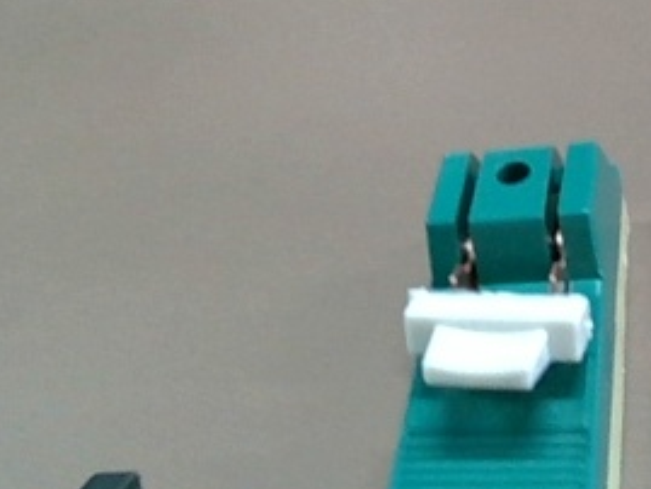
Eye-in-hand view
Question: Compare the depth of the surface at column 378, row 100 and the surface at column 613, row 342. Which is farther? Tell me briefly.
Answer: Probably the surface at column 378, row 100.

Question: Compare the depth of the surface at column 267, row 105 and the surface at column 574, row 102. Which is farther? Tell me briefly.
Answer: Probably the surface at column 267, row 105.

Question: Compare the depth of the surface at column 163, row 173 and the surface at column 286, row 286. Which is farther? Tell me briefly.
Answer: Probably the surface at column 163, row 173.

